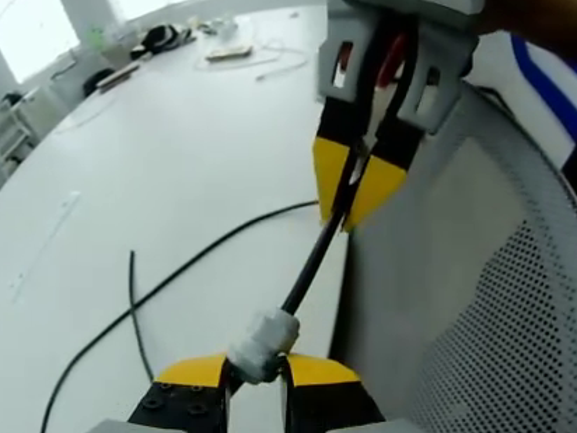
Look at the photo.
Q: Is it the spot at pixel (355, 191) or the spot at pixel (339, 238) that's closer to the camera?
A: the spot at pixel (355, 191)
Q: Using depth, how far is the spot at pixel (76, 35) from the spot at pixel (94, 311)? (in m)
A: 3.127 m
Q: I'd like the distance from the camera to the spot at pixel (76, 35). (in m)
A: 1.980 m
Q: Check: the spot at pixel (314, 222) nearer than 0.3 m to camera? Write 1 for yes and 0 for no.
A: 0
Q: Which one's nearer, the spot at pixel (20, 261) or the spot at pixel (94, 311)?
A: the spot at pixel (94, 311)
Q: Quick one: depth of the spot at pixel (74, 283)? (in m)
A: 0.385 m
